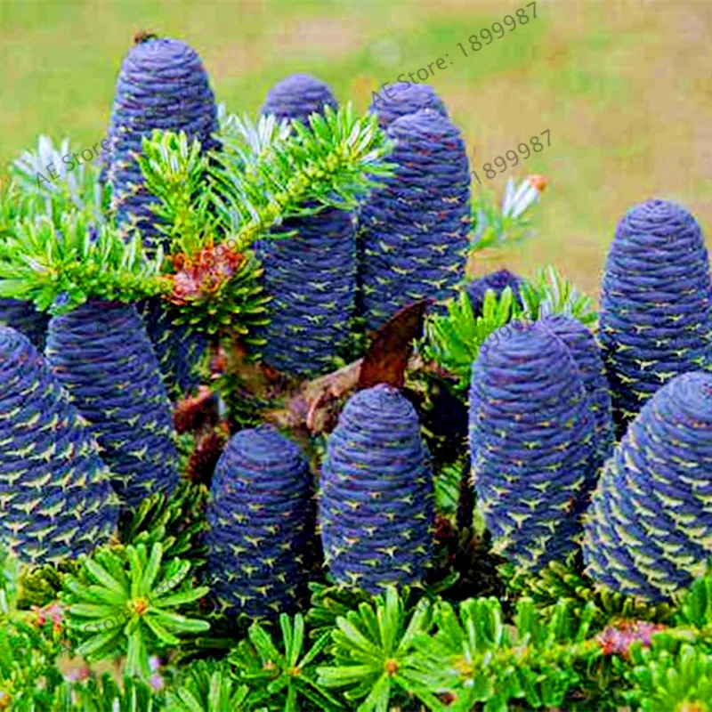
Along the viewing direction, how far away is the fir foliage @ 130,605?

About 38.3cm from the camera.

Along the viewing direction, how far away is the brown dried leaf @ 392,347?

About 40.9cm from the camera.

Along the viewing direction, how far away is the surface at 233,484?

About 40.4cm from the camera.

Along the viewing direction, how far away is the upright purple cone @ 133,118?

About 43.2cm from the camera.

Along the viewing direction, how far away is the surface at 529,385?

About 37.2cm from the camera.

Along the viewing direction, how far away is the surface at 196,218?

About 42.1cm from the camera.

